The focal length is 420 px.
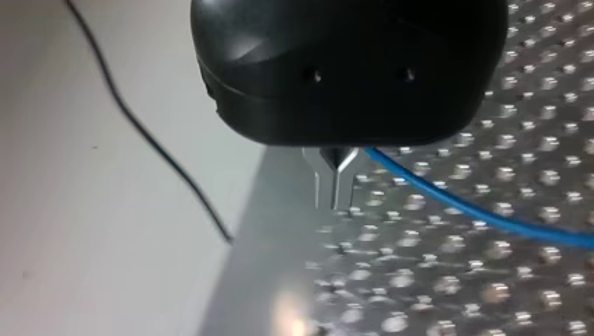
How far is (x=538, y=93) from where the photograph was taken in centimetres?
23.3

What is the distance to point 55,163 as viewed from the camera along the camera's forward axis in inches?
11.78

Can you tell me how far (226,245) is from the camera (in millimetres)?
233

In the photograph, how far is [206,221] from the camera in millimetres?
244

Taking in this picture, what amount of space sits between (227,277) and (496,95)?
17.8 centimetres

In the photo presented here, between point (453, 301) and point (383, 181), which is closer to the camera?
point (453, 301)

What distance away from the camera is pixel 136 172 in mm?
276

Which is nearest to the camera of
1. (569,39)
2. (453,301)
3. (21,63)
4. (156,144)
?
(453,301)

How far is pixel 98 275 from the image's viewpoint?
243mm

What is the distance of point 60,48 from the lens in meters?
0.372

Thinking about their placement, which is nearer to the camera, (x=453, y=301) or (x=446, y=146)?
(x=453, y=301)

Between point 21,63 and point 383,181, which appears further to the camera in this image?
point 21,63

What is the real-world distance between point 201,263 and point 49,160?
0.507 ft

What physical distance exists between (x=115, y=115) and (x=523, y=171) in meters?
0.268

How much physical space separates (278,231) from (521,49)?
0.177 metres

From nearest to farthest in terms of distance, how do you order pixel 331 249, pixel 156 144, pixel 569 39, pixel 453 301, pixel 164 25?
1. pixel 453 301
2. pixel 331 249
3. pixel 569 39
4. pixel 156 144
5. pixel 164 25

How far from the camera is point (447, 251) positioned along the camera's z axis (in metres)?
0.202

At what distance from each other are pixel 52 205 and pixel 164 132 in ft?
0.281

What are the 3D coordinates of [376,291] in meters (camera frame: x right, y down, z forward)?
(0.035, 0.052, 0.201)

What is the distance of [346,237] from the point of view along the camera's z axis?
0.715 feet

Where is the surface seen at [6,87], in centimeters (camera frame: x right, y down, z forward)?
(-25.3, -8.0, 36.4)

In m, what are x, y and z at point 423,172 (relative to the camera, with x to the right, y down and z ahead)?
(0.065, -0.004, 0.226)

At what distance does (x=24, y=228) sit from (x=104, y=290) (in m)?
0.084
